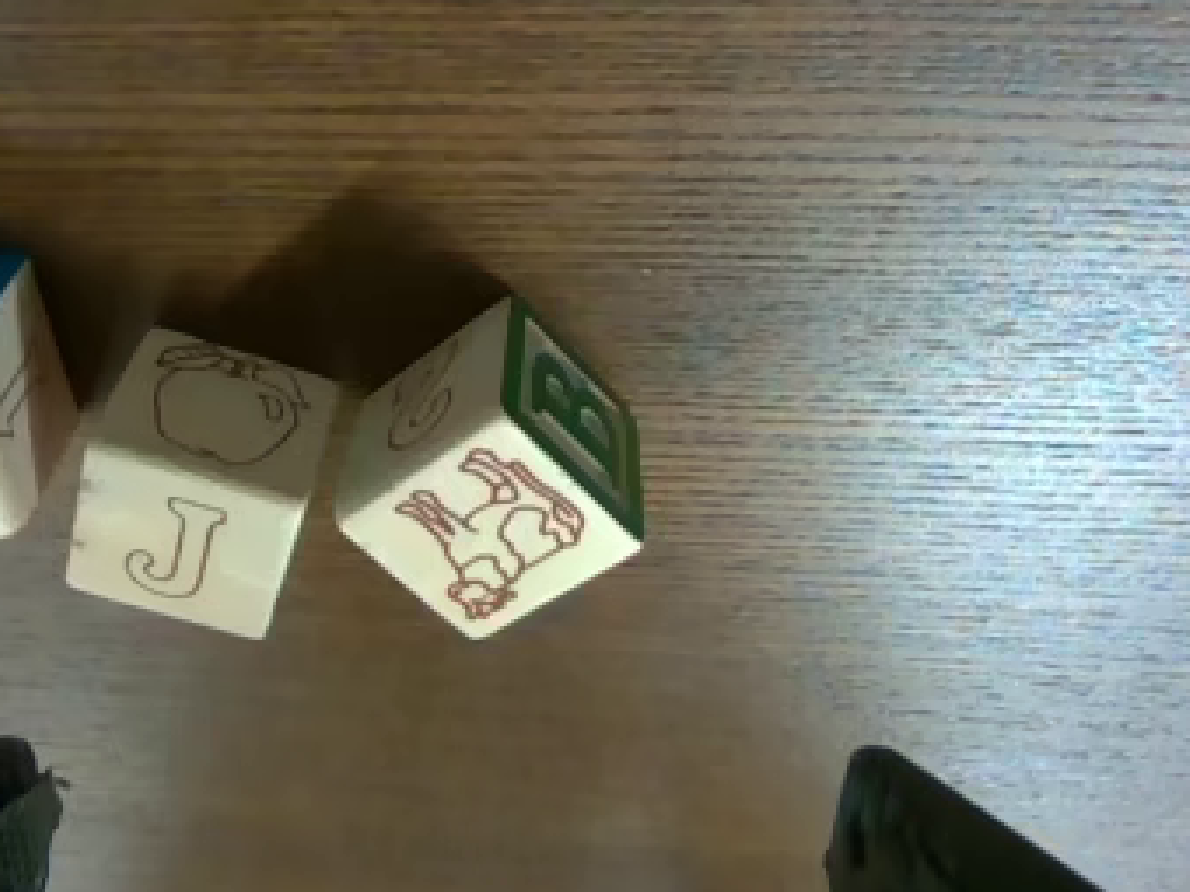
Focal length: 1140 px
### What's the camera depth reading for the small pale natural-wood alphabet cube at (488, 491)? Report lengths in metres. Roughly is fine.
0.15 m

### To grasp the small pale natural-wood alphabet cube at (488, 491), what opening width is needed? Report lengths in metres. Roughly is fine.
0.04 m

